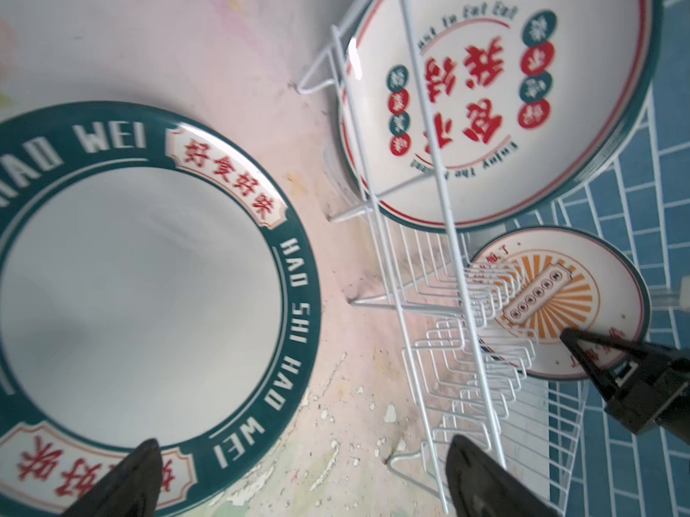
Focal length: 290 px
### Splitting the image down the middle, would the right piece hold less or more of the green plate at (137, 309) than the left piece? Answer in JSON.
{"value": "less"}

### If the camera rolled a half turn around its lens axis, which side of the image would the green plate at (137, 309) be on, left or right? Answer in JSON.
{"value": "right"}

